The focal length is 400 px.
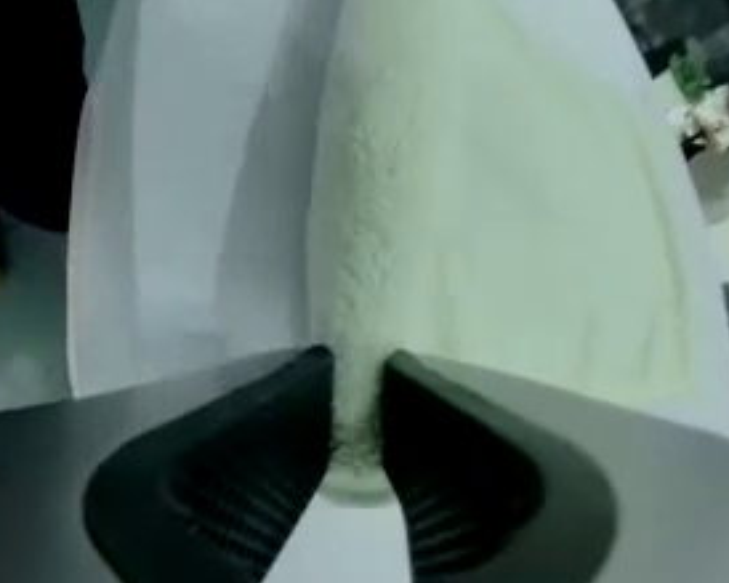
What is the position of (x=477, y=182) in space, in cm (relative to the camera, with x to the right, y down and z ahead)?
(5.6, -5.1, 18.7)

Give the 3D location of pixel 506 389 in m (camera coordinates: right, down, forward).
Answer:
(0.032, 0.023, 0.092)

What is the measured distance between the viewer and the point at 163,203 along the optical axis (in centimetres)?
12.0

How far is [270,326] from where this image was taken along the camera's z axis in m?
0.137

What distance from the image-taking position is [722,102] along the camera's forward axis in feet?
7.273

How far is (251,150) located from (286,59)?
0.048 meters

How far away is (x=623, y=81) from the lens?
39.5 cm

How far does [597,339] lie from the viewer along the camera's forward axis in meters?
0.231

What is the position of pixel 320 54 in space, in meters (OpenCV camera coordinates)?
(-0.020, -0.105, 0.157)

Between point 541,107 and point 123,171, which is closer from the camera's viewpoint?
point 123,171

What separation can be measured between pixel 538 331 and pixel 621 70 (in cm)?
41.9

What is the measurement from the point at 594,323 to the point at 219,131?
0.757ft

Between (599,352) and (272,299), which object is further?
(599,352)

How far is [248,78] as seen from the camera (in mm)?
138

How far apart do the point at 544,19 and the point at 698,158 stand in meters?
3.628

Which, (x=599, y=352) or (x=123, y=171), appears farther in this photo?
(x=599, y=352)

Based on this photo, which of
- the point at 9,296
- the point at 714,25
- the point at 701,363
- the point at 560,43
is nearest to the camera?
the point at 560,43

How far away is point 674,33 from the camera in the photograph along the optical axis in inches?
32.62

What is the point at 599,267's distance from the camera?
0.246 meters

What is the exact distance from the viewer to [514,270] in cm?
19.6

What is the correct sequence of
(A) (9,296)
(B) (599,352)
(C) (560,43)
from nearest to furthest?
(B) (599,352) → (C) (560,43) → (A) (9,296)

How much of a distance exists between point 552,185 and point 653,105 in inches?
15.82

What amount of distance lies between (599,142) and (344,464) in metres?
0.300
